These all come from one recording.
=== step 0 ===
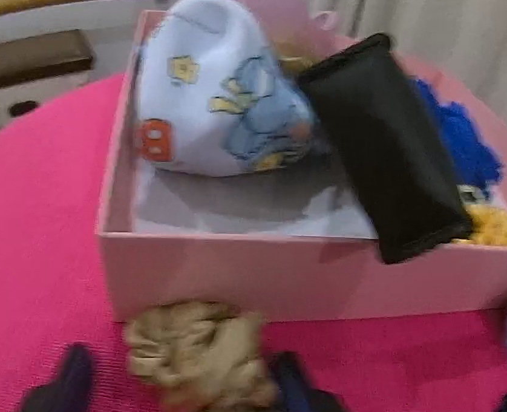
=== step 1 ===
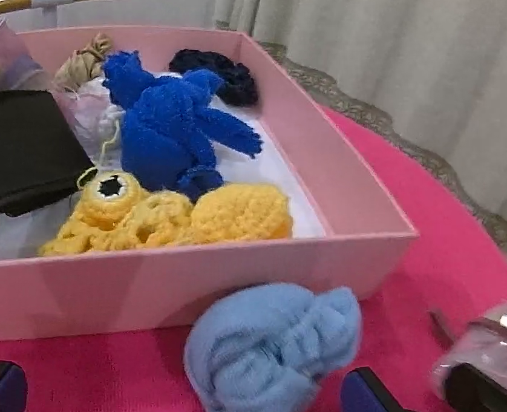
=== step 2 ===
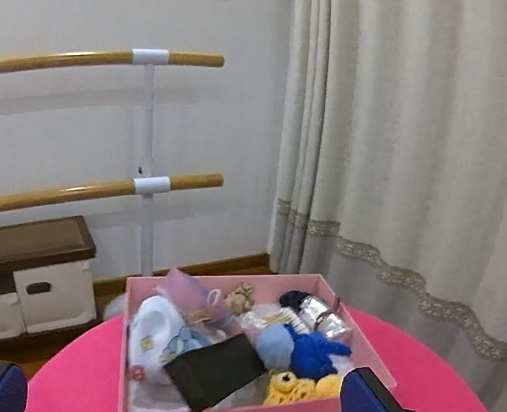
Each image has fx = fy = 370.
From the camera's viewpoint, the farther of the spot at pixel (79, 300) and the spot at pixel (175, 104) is the spot at pixel (175, 104).
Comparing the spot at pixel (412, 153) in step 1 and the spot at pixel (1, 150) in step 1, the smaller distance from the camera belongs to the spot at pixel (1, 150) in step 1.
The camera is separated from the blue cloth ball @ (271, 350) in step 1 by 11.7 centimetres.
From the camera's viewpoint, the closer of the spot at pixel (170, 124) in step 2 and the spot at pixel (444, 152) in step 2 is the spot at pixel (444, 152) in step 2.
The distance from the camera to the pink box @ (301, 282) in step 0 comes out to 13.5 centimetres.
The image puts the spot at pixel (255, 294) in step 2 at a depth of 54.3 centimetres.
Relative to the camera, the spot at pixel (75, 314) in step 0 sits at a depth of 13.5 centimetres.
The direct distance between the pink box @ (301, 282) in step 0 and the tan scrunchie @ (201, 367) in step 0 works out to 4.7 centimetres.
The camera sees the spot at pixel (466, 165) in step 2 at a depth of 108.3 centimetres.
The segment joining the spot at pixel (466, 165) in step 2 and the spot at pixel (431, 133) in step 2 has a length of 19.1 centimetres.
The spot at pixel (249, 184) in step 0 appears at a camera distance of 20.5 centimetres.
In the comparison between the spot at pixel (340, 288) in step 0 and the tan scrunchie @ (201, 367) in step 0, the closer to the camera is the tan scrunchie @ (201, 367) in step 0.
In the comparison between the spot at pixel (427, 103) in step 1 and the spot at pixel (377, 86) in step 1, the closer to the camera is the spot at pixel (427, 103) in step 1.
